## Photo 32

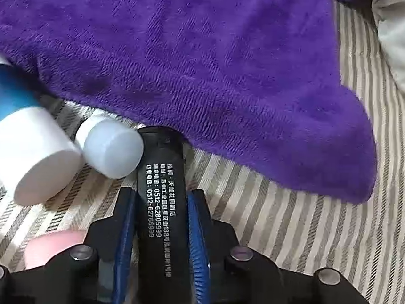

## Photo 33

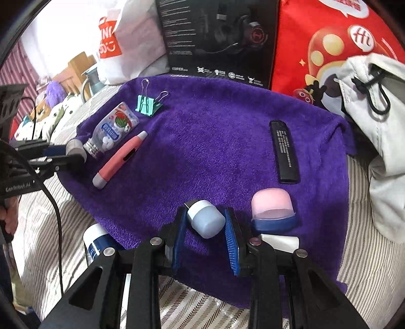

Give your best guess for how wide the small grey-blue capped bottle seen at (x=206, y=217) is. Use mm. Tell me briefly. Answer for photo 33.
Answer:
28 mm or so.
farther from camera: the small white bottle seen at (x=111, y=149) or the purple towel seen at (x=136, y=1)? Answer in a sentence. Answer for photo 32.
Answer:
The purple towel is further.
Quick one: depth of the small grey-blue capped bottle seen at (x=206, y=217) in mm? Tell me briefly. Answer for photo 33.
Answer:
About 104 mm.
